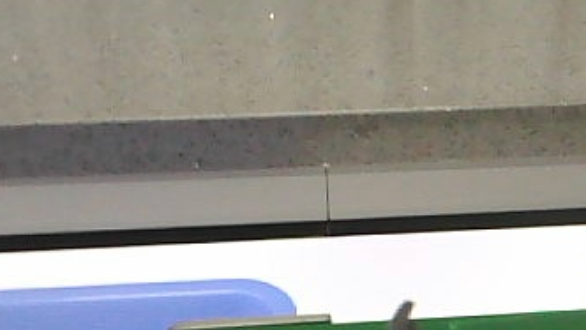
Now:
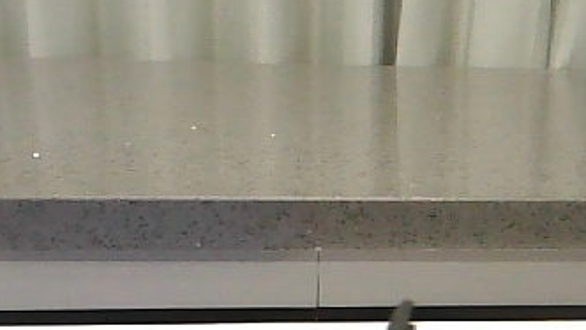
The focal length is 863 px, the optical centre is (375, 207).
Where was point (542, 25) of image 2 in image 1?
out of view
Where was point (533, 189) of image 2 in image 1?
[559, 87]
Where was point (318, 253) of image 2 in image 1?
[326, 168]
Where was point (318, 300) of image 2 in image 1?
[328, 214]
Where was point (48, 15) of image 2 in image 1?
out of view
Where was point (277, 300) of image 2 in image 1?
[286, 216]
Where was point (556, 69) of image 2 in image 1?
out of view
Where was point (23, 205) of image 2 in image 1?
[5, 132]
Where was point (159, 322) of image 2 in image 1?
[164, 240]
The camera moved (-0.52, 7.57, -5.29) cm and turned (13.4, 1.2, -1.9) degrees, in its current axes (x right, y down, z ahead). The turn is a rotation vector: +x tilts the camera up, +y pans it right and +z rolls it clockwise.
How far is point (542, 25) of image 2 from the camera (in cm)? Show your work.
Match in image 1: out of view, so can't triangulate
Estimated depth ≈ 116.0 cm
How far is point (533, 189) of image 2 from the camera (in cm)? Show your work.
Match in image 1: (559, 87)
Lens distortion: small
Corrected for the turn = (559, 87) rotated by (-13.4, -1.2, 1.9) degrees = (540, 296)
Shift in y = 296 − 189 = 107 px
Pixels from centre = 296 − 207 = 89 px
Depth = (focal length × move down − pixels from centre × move ahead) ÷ shift = (863 × 7.57 − 89 × (-5.29)) ÷ 107 = (6532.91 − (-470.81)) ÷ 107 = 7003.72 ÷ 107 = 65.5 cm
